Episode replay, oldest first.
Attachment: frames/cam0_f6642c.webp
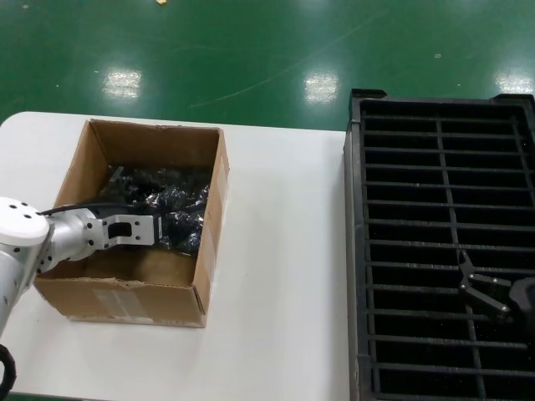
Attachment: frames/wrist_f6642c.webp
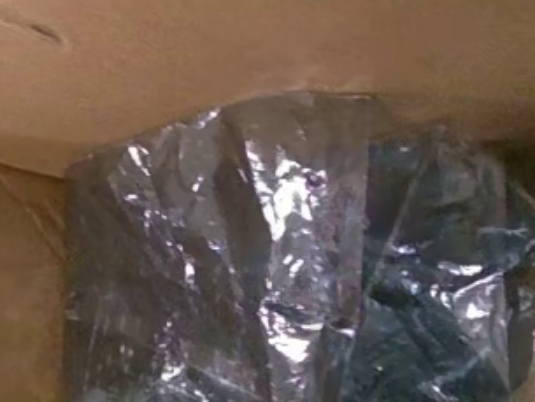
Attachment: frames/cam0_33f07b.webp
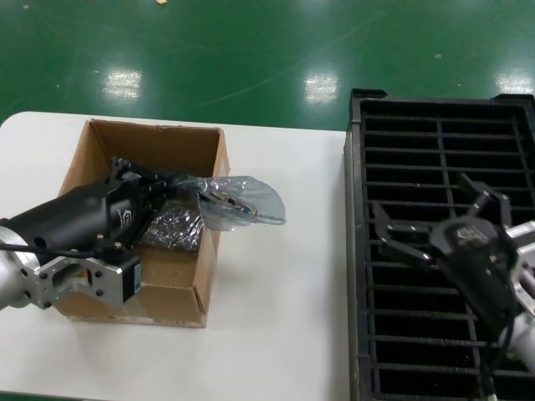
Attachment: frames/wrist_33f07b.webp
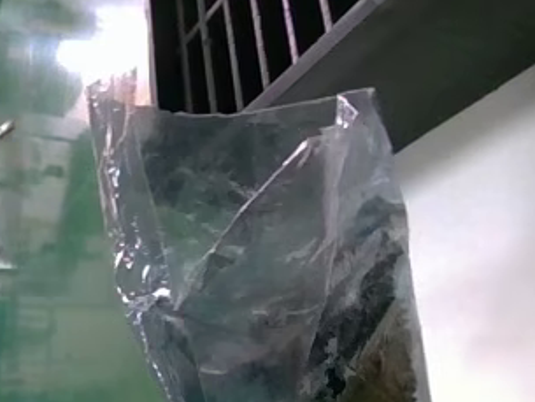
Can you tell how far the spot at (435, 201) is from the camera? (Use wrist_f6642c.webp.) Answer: From where the picture was taken, the spot at (435, 201) is about 21.2cm away.
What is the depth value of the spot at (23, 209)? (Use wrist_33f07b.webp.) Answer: The spot at (23, 209) appears at a camera distance of 447.4cm.
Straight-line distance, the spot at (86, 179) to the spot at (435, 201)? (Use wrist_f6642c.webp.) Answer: The 3D distance between the spot at (86, 179) and the spot at (435, 201) comes to 12.2cm.
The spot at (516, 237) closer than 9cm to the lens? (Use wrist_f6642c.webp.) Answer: No.
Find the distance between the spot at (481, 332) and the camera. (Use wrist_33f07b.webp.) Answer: The camera depth at the spot at (481, 332) is 49.2cm.
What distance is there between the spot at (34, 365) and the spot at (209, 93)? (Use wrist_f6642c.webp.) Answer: Straight-line distance, the spot at (34, 365) to the spot at (209, 93): 14.1cm.
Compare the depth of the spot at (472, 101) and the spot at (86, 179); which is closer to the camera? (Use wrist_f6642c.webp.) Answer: When the spot at (472, 101) and the spot at (86, 179) are compared by distance to the camera, the closer is the spot at (472, 101).
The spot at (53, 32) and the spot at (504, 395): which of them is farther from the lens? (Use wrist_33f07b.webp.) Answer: Comparing the spot at (53, 32) with the spot at (504, 395), the object at greater depth is the spot at (53, 32).
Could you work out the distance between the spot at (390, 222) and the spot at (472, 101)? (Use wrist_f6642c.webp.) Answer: A straight line from the spot at (390, 222) to the spot at (472, 101) would be 4.6cm long.
